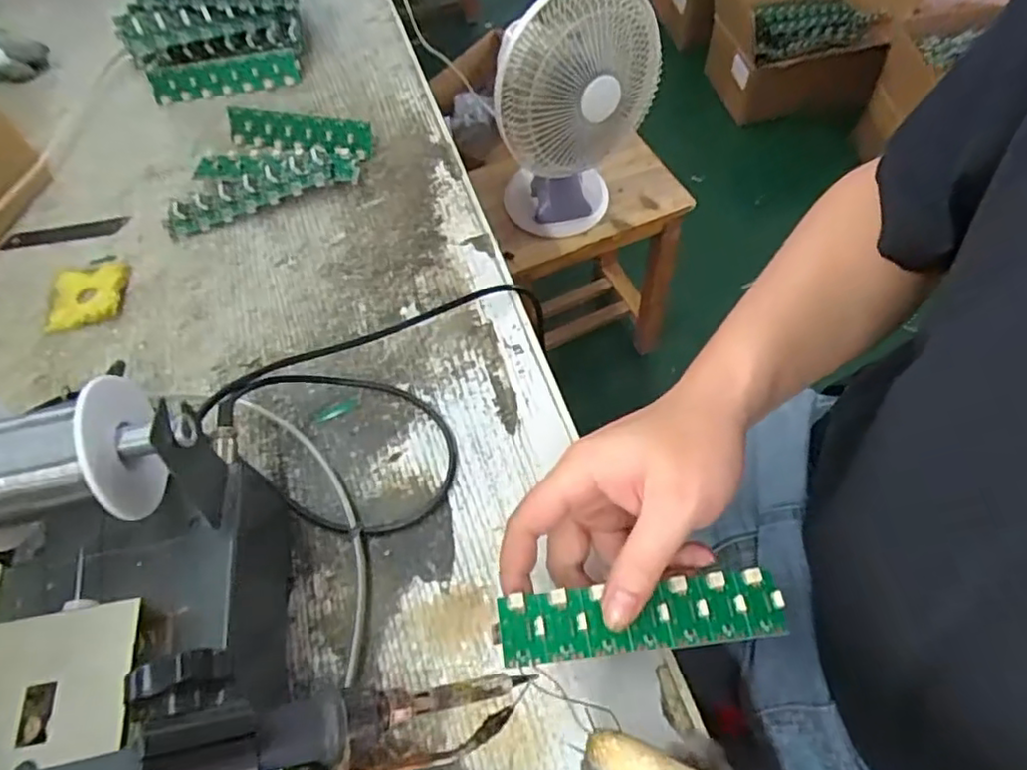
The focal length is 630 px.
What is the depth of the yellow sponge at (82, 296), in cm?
48.0
